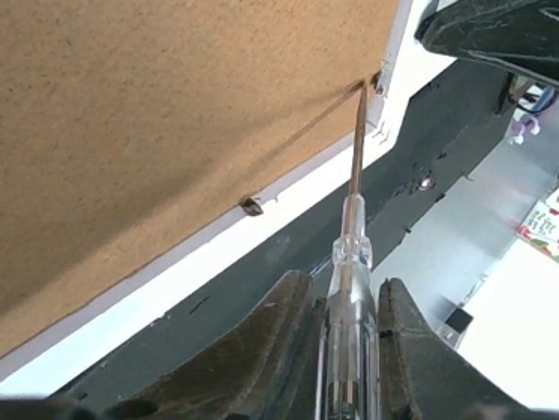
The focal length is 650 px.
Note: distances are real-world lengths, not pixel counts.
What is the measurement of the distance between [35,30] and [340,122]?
0.372 ft

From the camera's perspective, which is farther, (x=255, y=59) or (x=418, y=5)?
(x=418, y=5)

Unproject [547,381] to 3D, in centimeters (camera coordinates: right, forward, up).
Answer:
(104.6, 240.7, -67.0)

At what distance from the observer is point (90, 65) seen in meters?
0.12

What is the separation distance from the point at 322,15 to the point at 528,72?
8.6cm

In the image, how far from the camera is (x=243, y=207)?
0.18 metres

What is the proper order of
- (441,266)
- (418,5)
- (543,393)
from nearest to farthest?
1. (418,5)
2. (441,266)
3. (543,393)

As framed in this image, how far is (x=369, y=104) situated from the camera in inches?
8.24

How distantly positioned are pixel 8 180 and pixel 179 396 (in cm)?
5.8

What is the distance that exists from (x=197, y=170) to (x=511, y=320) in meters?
2.58

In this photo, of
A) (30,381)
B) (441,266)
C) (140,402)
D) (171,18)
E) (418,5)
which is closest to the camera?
(140,402)

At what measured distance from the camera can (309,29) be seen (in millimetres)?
160

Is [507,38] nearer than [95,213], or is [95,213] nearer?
[95,213]

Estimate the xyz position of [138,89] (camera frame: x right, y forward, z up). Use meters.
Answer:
(-0.026, 0.129, 0.023)

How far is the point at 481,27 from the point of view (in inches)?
7.55

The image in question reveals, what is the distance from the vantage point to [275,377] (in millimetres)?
87

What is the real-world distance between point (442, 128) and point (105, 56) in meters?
0.26

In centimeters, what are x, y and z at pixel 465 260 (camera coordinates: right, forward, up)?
(19.6, 66.1, -5.3)

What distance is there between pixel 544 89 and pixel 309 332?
42.0cm

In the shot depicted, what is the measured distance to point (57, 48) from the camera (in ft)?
0.36

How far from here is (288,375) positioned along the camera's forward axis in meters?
0.09

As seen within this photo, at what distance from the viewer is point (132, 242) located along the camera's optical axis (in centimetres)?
15.6
